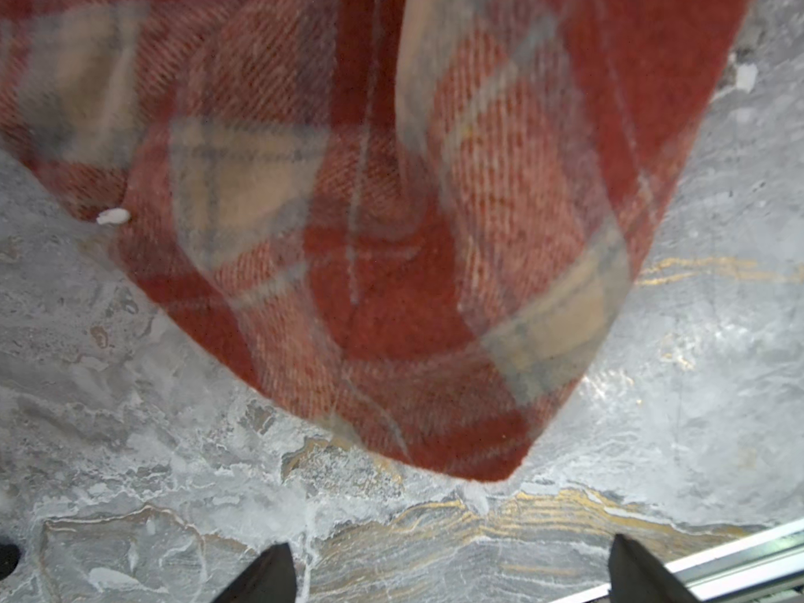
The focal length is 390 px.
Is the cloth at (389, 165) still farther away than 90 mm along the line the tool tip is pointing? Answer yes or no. no
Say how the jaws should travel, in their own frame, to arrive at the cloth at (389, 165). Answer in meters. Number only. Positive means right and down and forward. [-0.018, -0.079, 0.058]
